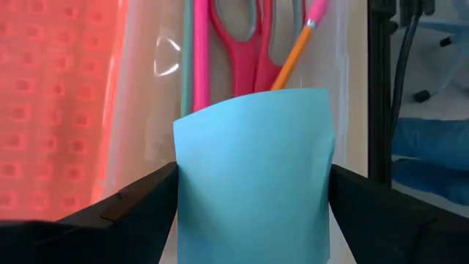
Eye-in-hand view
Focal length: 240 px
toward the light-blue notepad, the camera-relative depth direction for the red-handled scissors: closer
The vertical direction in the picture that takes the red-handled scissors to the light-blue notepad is down.
